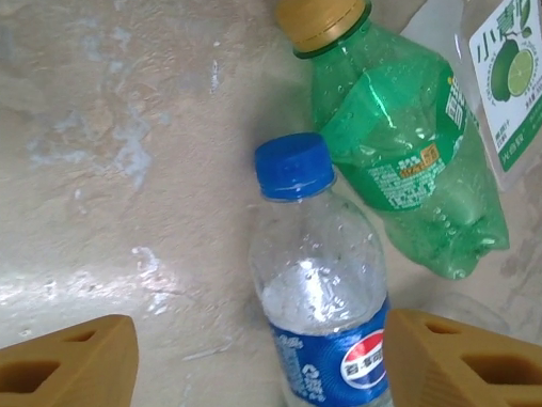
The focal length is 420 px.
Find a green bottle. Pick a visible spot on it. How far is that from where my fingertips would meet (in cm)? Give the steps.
Where the fingertips would meet: pixel (256, 329), depth ≈ 9.4 cm
Green bottle: pixel (393, 119), depth ≈ 15.1 cm
Forward = object depth − fingertip depth = 15.1 − 9.4 = 5.7 cm
Right of the fingertips ≈ 5.0 cm
Down from the fingertips ≈ -5.6 cm
Straight-line distance = √(forward² + right² + down²) = √(5.7² + 5.0² + (-5.6)²) = 9.4 cm
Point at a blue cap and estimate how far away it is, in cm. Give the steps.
Location: (293, 167)
Opposite edges: (257, 176), (330, 157)
Span in the image = √((330 − 257)² + (176 − 157)²) = 75 px
Physical span ≈ 3.0 cm
Depth = focal length × physical span / span in the image = 420 × 3.0 / 75 = 16.8 cm
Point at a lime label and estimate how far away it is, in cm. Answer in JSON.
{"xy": [507, 46], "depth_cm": 19.1}
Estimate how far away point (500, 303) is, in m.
0.392
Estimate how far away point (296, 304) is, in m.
0.163
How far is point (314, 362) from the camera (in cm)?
17.0
